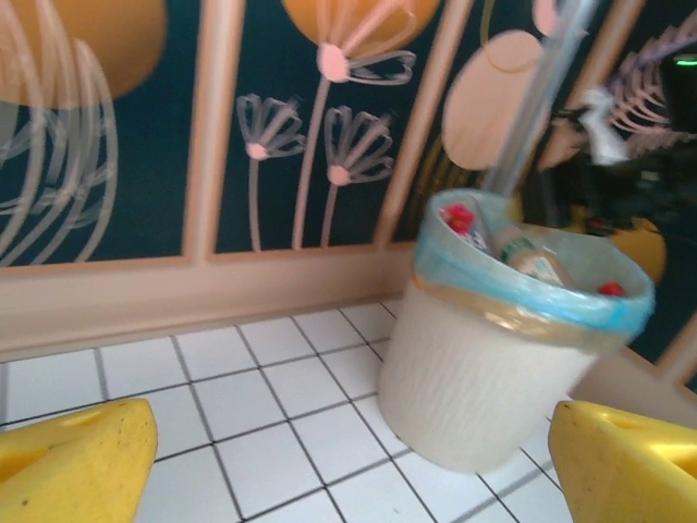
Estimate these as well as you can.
[request] What's the depth of point (198, 438) in this frame? Use mm. No need to be exact. Use a full sentence.
[reply] The distance between the lens and point (198, 438) is 508 millimetres.
[request] Please compare point (437, 118) and point (500, 246) and say which is nearer to the camera. Use a full sentence.
[reply] When point (437, 118) and point (500, 246) are compared by distance to the camera, the closer is point (500, 246).
[request] which one is more distant point (490, 172) or point (290, 36)
Use a full sentence.
[reply] Checking point (490, 172) against point (290, 36), the farther from the camera turns out to be point (490, 172).
[request] Depth to point (520, 26), please. Use mm. No need to be exact. Use a full sentence.
[reply] Point (520, 26) sits 728 millimetres from the camera.
[request] Tell me the distance between the camera and point (28, 172). Use mm. No need to be exact. Use a full sentence.
[reply] Measured from the camera, point (28, 172) is 473 millimetres away.
[request] Straight-line distance, point (520, 26) to point (490, 172)? Use mm. No need to be exact. Use a full sentence.
[reply] The straight-line distance between point (520, 26) and point (490, 172) is 272 millimetres.
